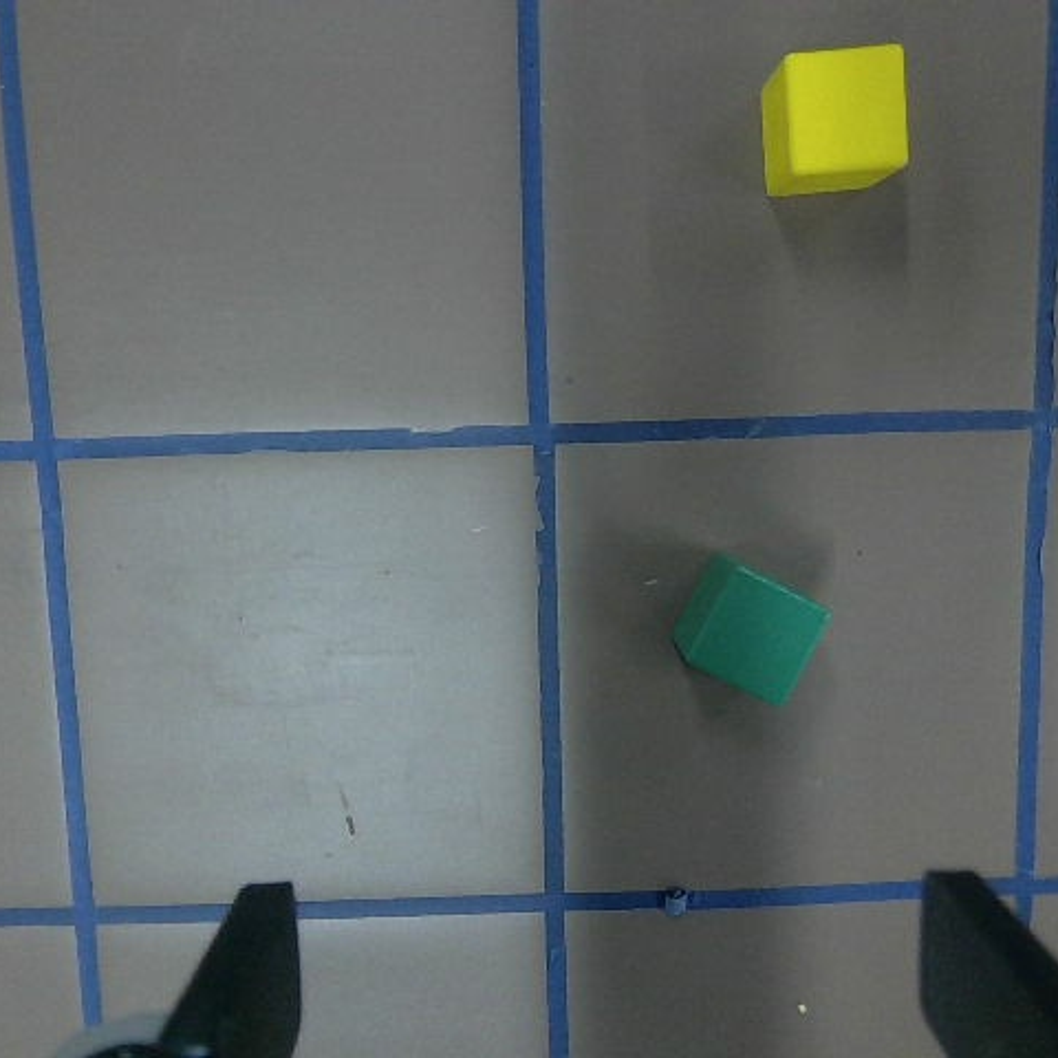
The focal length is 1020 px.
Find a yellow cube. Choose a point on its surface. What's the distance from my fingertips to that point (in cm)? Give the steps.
Where the fingertips would meet: at (600, 899), depth ≈ 16.0 cm
Yellow cube: at (834, 117), depth ≈ 42.6 cm
Ahead = object depth - fingertip depth = 42.6 - 16.0 = 26.6 cm
Right of the fingertips ≈ 11.8 cm
Down from the fingertips ≈ -23.1 cm
Straight-line distance = sqrt(ahead^2 + right^2 + down^2) = sqrt(26.6^2 + 11.8^2 + (-23.1)^2) = 37.2 cm
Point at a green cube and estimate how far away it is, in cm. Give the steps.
Position in the image: (750, 631)
Edge pixels: (689, 600), (808, 663)
Size in the image = sqrt((808 - 689)^2 + (663 - 600)^2) = 135 px
Actual size ≈ 6.1 cm
Distance = focal length * actual size / size in the image = 1020 * 6.1 / 135 = 46.1 cm
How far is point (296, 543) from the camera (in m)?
0.497
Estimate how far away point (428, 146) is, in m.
0.473
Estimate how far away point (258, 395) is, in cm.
48.7
